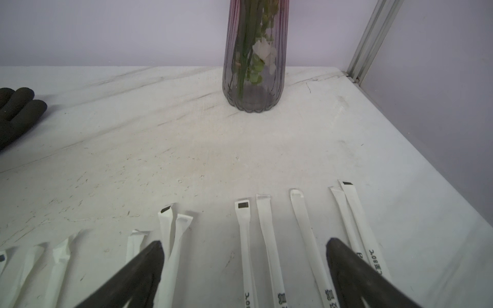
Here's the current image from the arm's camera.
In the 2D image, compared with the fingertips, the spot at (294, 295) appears lower.
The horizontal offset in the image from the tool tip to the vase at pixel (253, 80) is 1.2 cm right.
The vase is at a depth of 24.9 cm.
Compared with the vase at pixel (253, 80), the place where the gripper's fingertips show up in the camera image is lower.
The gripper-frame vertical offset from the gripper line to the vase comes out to 6.1 cm up.
